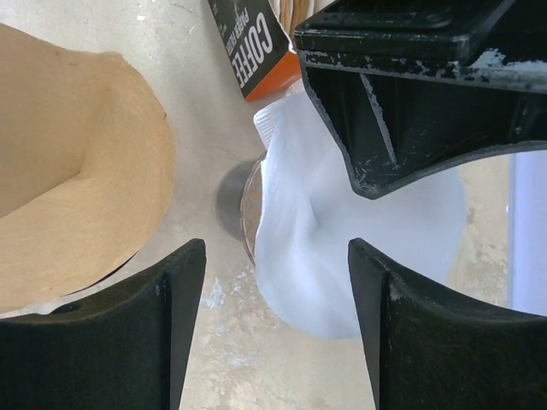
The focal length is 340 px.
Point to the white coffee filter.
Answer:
(342, 256)

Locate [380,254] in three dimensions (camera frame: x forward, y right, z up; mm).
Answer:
(121, 37, -16)

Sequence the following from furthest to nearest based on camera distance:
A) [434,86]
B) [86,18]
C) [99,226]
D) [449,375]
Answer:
[86,18]
[99,226]
[434,86]
[449,375]

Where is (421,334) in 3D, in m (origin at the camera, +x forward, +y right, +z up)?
(0.074, 0.032, -0.028)

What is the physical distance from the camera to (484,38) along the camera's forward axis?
0.079 m

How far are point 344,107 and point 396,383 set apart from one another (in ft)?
0.310

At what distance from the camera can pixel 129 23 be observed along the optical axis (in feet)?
1.014

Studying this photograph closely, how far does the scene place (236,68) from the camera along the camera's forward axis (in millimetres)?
327

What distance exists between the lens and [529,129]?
0.259ft

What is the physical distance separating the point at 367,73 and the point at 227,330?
0.325 m

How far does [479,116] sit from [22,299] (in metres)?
0.151

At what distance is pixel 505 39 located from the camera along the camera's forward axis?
0.254 ft

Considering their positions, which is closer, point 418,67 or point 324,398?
point 418,67

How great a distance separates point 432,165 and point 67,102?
143mm

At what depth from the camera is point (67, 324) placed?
54mm

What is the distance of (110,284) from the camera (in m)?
0.320

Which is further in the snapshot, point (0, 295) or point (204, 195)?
point (204, 195)

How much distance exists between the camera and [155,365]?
90mm
